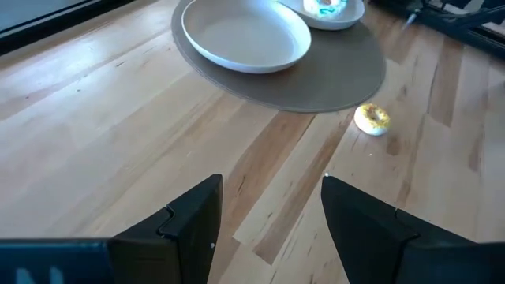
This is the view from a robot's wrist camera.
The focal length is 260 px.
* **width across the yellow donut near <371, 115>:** 0.047 m
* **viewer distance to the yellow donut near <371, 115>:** 0.349 m
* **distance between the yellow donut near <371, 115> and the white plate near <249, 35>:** 0.231 m
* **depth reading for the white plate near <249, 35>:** 0.421 m
